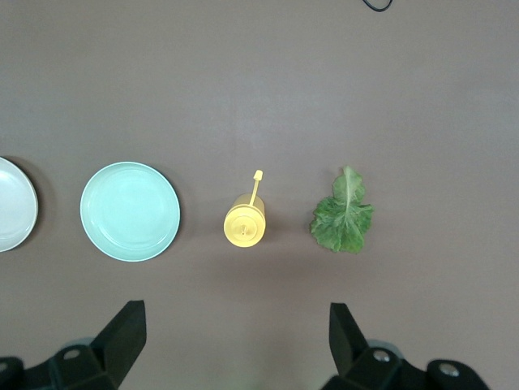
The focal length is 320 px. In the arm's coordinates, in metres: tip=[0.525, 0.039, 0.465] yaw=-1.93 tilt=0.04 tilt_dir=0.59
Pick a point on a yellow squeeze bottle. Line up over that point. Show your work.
Yellow squeeze bottle: at (244, 225)
Going straight down, the gripper lands at: (258, 217)
Gap right in the image: about -0.022 m
Gap up in the image: about -0.010 m
Image right, in the arm's axes = (cos(yaw), sin(yaw)) = (cos(-1.93), sin(-1.93)) = (-0.352, -0.936)
Image up, in the arm's axes = (-sin(yaw), cos(yaw)) = (0.936, -0.352)
Move = gap right * image right + gap up * image up = -0.022 * (-0.352, -0.936) + (-0.010) * (0.936, -0.352) = (-0.002, 0.024) m
New position = tip + move = (0.525, 0.039) + (-0.002, 0.024) = (0.523, 0.063) m
Distance to move = sqrt((-0.002)^2 + 0.024^2) = 0.024 m
Lined up already (within 0.02 m)? 0.024 >= 0.02, so no
